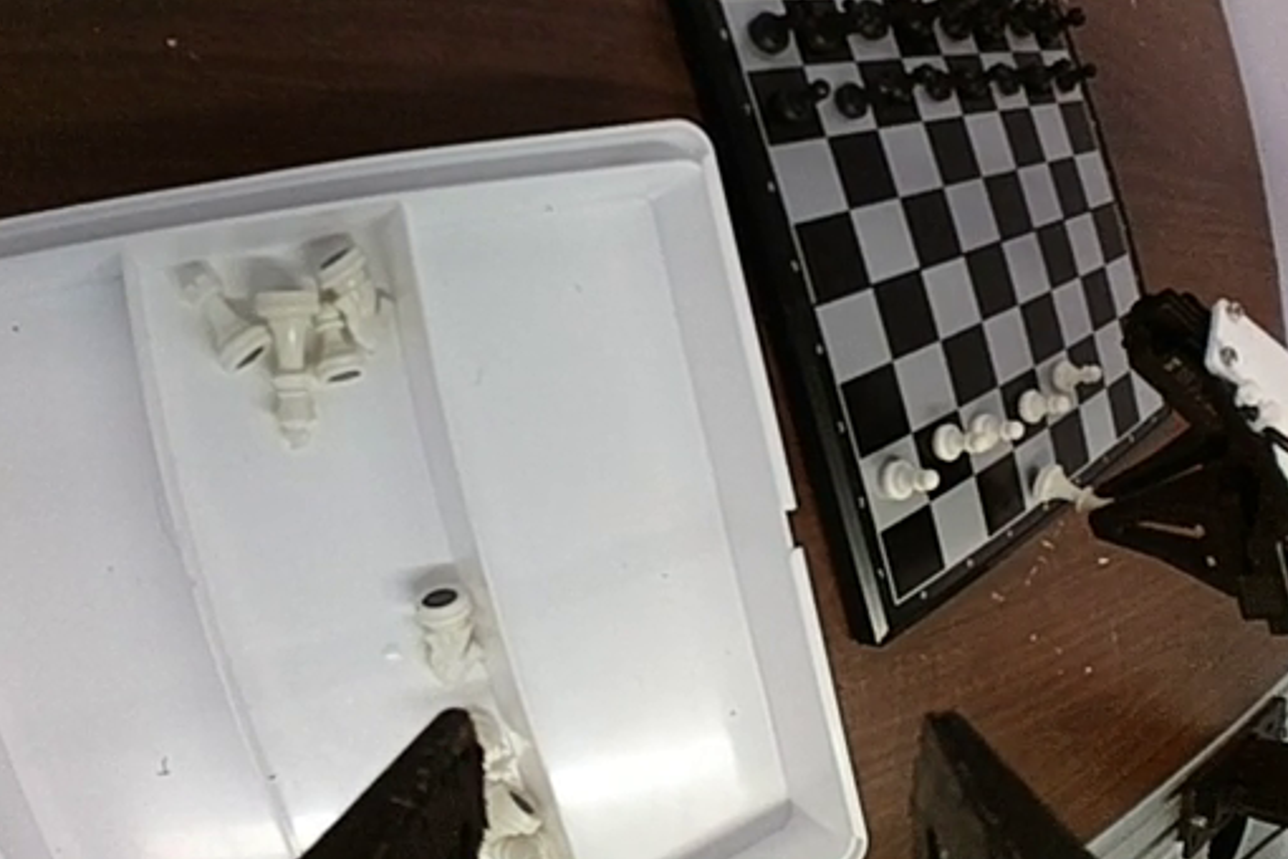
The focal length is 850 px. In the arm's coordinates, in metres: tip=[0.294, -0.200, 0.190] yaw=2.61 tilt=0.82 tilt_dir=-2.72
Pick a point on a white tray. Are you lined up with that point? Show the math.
White tray: pixel (592, 519)
Where the gripper would land if it went straight down: (396, 588)
Gap right in the image ≈ 0.067 m
Gap up in the image ≈ 0.023 m
Image right, in the arm's axes = (cos(yaw), sin(yaw)) = (cos(2.61), sin(2.61)) = (-0.862, 0.507)
Image up, in the arm's axes = (-sin(yaw), cos(yaw)) = (-0.507, -0.862)
Move = gap right × image right + gap up × image up = 0.067 × (-0.862, 0.507) + 0.023 × (-0.507, -0.862) = (-0.069, 0.014) m
Goal = tip + move = (0.294, -0.200) + (-0.069, 0.014) = (0.225, -0.186) m
Distance to move = √((-0.069)² + 0.014²) = 0.070 m
Lined up (within 0.02 m)? 0.070 ≥ 0.02, so no
